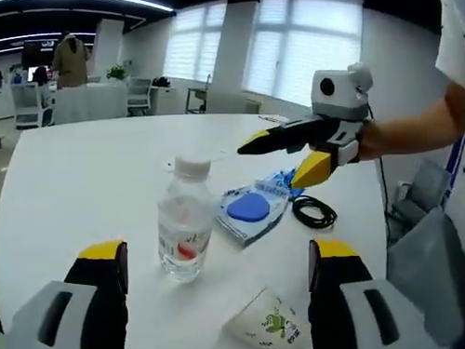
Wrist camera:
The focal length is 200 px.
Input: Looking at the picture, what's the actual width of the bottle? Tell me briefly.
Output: About 5.5 cm, judging by the image.
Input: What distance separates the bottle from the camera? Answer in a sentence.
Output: It's about 17.8 cm away.
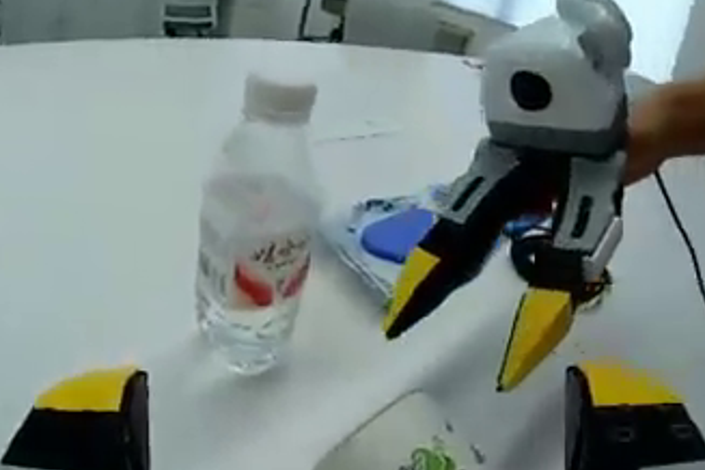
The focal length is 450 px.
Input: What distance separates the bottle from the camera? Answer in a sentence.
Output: It's about 20.3 cm away.
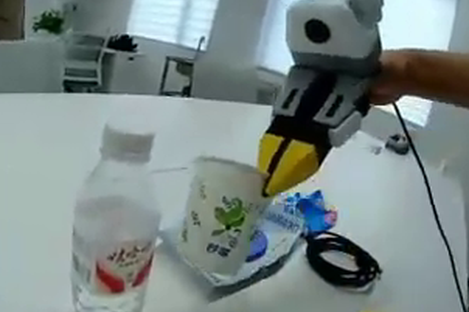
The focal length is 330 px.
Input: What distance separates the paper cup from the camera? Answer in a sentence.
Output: It's about 23.2 cm away.
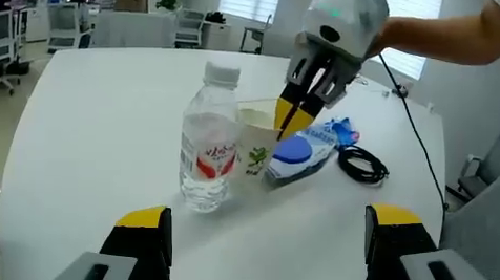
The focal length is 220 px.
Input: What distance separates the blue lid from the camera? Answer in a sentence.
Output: It's about 41.1 cm away.
